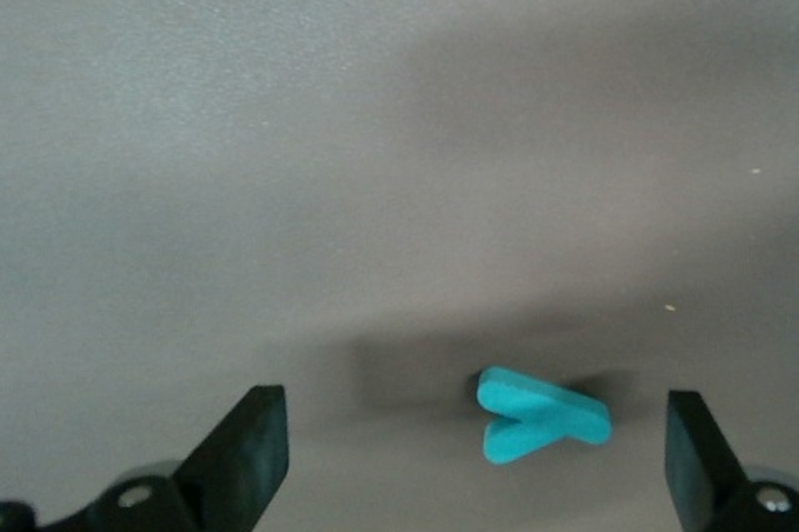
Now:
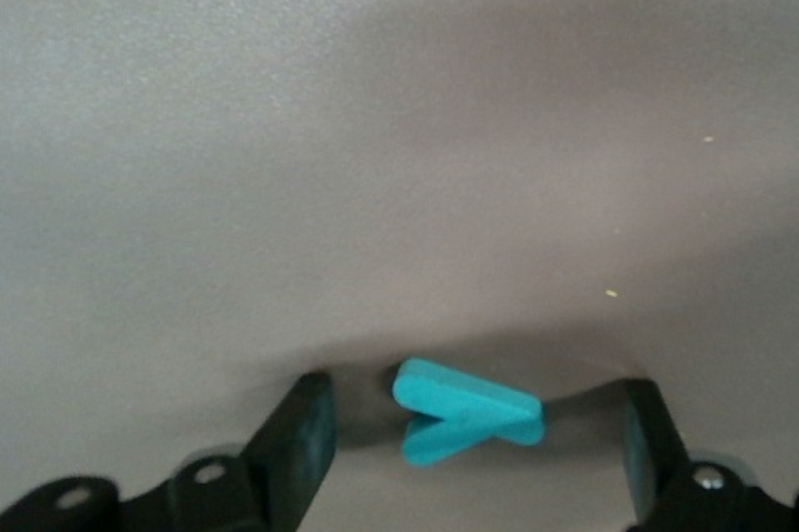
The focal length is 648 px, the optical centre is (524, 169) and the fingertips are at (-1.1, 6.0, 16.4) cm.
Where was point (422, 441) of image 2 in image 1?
[502, 440]
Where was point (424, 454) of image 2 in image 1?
[504, 453]
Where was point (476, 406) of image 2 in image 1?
[550, 409]
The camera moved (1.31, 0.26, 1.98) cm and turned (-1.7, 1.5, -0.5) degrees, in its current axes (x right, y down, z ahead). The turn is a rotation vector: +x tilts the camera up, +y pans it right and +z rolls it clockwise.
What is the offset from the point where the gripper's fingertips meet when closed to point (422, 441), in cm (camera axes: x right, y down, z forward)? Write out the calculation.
Same point in image 1: (502, 440)
Lens distortion: small
With the camera's turn undone = (502, 440) rotated by (1.7, -1.5, 0.5) degrees = (483, 418)
Parallax in x = 483 − 422 = 61 px
Pixels from centre = 483 − 524 = -41 px
Depth = (focal length × move right − pixels from centre × move ahead) ÷ parallax = (648 × 1.31 − (-41) × 1.98) ÷ 61 = (848.88 − (-81.18)) ÷ 61 = 930.06 ÷ 61 = 15.2 cm
Right of the camera = (x − centre x) × depth ÷ focal length = (422 − 524) × 15.2 ÷ 648 = -2.4 cm
Down from the camera = (y − centre y) × depth ÷ focal length = (441 − 169) × 15.2 ÷ 648 = 6.4 cm
From the fingertips = (right, down, depth) − fingertips = (-2.4, 6.4, 15.2) − (-1.1, 6.0, 16.4) = (-1.3, 0.4, -1.2) cm
Is that point where the fingertips would close? yes
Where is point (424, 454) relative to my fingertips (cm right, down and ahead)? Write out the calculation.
Same point in image 1: (504, 453)
Lens distortion: small
With the camera's turn undone = (504, 453) rotated by (1.7, -1.5, 0.5) degrees = (485, 430)
Parallax in x = 485 − 424 = 61 px
Pixels from centre = 485 − 524 = -39 px
Depth = (focal length × move right − pixels from centre × move ahead) ÷ parallax = (648 × 1.31 − (-39) × 1.98) ÷ 61 = (848.88 − (-77.22)) ÷ 61 = 926.1 ÷ 61 = 15.2 cm
Right of the camera = (x − centre x) × depth ÷ focal length = (424 − 524) × 15.2 ÷ 648 = -2.3 cm
Down from the camera = (y − centre y) × depth ÷ focal length = (454 − 169) × 15.2 ÷ 648 = 6.7 cm
From the fingertips = (right, down, depth) − fingertips = (-2.3, 6.7, 15.2) − (-1.1, 6.0, 16.4) = (-1.2, 0.7, -1.2) cm
Is that point where the fingertips would close? yes
